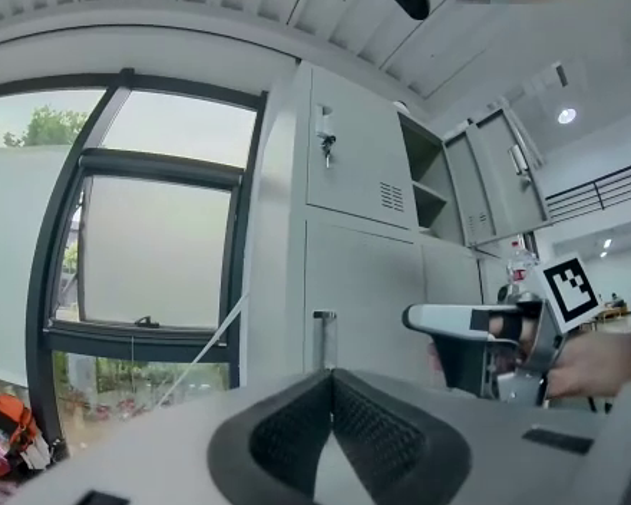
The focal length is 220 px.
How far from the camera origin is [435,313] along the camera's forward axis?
17.7cm

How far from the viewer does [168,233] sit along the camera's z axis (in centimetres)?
101.6

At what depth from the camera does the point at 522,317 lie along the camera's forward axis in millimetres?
136

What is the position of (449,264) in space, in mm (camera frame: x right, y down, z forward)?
(350, 30, 508)

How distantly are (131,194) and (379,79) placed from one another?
1.755m

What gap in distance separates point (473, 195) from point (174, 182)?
1.356 metres

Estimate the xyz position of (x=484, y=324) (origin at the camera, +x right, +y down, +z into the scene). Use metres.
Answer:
(0.142, 0.061, 0.148)

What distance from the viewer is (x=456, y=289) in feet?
1.642

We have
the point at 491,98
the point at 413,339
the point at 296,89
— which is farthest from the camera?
the point at 491,98

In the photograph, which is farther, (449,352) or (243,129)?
(243,129)

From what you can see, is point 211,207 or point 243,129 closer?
point 211,207

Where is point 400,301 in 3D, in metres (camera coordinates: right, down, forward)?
(0.169, 0.098, 0.403)

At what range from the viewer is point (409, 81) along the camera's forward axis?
1.383m

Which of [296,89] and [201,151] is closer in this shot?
[296,89]

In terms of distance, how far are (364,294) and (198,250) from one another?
1.002 metres

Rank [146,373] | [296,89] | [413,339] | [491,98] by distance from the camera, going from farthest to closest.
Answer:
[491,98]
[146,373]
[296,89]
[413,339]

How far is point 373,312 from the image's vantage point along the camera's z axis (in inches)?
14.57

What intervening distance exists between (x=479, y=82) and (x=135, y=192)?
2.292 metres

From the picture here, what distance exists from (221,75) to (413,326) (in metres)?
1.668

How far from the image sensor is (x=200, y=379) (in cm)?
96.7

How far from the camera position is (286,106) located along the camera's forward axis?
1.670ft

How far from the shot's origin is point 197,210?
42.86 inches

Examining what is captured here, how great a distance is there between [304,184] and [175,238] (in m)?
0.967
